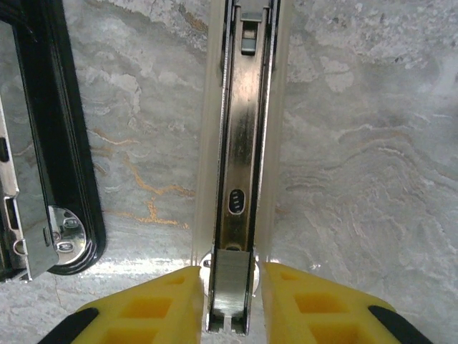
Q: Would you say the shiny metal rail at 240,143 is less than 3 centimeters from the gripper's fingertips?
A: Nope.
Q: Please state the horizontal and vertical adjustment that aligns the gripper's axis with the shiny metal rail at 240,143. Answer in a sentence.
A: The sideways and vertical offset from the gripper's axis to the shiny metal rail at 240,143 is 0.3 centimeters to the right and 3.9 centimeters up.
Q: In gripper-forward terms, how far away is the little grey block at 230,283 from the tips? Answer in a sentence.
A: The forward distance from the fingertips along the tool axis to the little grey block at 230,283 is 0.6 centimeters.
